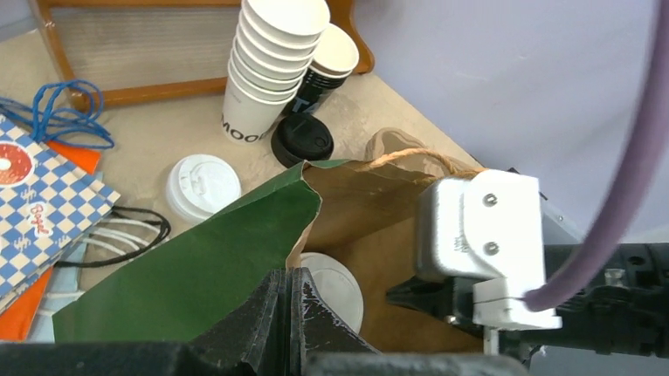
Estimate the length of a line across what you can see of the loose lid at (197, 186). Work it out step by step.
Real size ≈ 8.8 cm
Opposite edges: (169, 205), (230, 166)
Size in the image = √((230 - 169)² + (205 - 166)²) = 72 px
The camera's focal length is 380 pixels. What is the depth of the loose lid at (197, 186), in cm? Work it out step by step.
Depth = focal length × real size / size in the image = 380 × 8.8 / 72 = 46.4 cm
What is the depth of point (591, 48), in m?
0.559
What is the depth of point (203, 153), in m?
0.497
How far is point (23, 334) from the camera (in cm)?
32.3
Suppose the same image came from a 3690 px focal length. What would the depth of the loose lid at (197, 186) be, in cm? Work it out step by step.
Depth = focal length × real size / size in the image = 3690 × 8.8 / 72 = 451.0 cm
